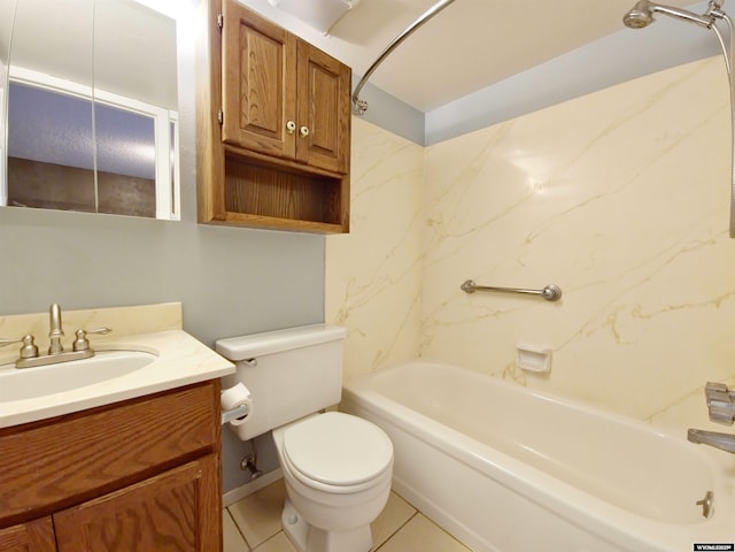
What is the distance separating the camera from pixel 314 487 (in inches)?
37.3

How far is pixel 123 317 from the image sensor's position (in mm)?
1013

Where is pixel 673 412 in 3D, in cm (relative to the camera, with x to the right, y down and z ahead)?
(129, 57, 131)

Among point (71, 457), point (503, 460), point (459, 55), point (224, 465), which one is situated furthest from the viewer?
point (459, 55)

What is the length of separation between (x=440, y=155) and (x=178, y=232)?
161 centimetres

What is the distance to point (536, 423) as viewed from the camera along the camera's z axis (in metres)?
1.58

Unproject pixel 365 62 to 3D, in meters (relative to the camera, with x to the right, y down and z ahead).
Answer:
(-0.01, -1.12, 1.63)

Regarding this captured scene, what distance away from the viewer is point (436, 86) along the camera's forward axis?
183 cm

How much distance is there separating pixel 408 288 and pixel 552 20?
1499 mm

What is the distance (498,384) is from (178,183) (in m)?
1.82

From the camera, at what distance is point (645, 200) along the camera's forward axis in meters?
1.34

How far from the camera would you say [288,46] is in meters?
1.14

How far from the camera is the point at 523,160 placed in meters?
1.68

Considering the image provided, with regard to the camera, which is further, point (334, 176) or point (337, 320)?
point (337, 320)

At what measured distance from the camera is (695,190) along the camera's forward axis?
1.24 metres

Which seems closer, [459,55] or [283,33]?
[283,33]

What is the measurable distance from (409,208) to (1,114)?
5.75 feet

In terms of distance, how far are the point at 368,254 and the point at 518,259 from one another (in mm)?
844

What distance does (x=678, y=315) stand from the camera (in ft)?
4.20

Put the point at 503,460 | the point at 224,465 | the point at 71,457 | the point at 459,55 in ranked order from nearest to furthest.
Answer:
the point at 71,457
the point at 503,460
the point at 224,465
the point at 459,55

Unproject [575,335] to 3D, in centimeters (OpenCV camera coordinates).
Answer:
(104, 29, 154)

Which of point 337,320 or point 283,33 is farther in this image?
point 337,320

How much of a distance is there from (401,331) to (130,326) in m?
1.45
